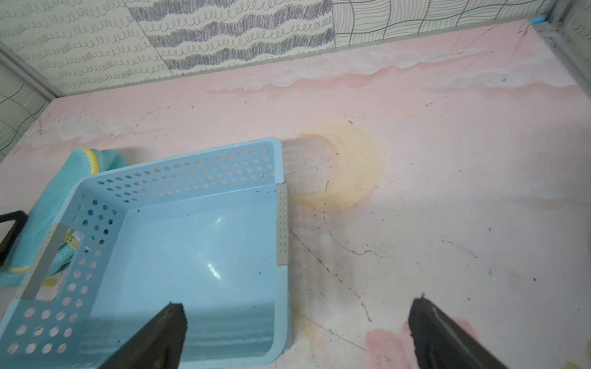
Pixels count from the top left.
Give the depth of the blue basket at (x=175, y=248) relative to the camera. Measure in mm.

The depth is 344 millimeters.

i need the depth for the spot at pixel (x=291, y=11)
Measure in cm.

I'd estimate 47.3 centimeters.

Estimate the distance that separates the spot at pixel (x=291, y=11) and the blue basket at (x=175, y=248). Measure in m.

Roughly 0.454 meters.

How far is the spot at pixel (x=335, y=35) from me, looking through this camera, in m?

That's 0.504 meters.

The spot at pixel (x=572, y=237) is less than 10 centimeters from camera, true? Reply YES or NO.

NO

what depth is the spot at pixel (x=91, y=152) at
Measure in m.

Roughly 0.379 meters.

